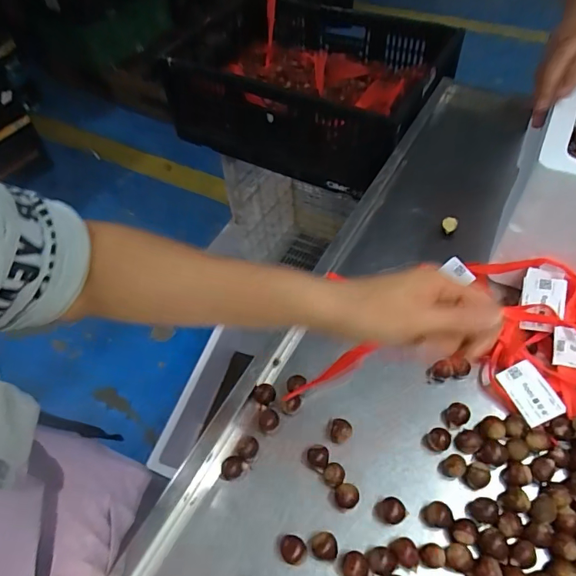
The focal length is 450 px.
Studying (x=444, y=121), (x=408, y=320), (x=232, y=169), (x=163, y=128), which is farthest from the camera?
(x=163, y=128)

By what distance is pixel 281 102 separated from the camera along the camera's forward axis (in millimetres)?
906

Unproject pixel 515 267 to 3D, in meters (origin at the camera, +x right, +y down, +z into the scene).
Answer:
(0.265, -0.024, 0.519)

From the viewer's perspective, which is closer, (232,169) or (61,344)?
(232,169)

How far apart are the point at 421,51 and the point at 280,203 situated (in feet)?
2.15

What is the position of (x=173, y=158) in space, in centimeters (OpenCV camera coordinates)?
(-49.4, -55.9, 192.6)

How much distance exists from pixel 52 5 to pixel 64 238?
2109 millimetres

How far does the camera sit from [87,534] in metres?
0.37

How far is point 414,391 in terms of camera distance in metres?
0.49

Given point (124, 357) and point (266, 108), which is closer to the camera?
point (266, 108)

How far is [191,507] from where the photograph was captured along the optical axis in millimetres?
435

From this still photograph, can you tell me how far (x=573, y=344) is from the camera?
47.4 cm

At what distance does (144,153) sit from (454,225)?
1686 mm

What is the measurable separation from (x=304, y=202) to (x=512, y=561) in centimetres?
131.5

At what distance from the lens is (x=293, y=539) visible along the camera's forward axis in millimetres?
401

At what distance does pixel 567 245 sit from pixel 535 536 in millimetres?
286

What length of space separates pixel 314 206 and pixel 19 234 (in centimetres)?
134.0

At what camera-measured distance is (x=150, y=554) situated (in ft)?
1.34

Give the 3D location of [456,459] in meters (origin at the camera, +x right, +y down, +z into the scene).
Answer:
(0.163, 0.166, 0.431)

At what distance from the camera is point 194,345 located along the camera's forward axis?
1452mm

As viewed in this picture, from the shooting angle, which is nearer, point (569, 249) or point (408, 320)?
point (408, 320)

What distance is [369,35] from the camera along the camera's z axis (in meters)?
1.11

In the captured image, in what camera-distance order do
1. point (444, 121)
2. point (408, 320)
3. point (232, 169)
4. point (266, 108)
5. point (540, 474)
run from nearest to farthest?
point (408, 320)
point (540, 474)
point (444, 121)
point (266, 108)
point (232, 169)
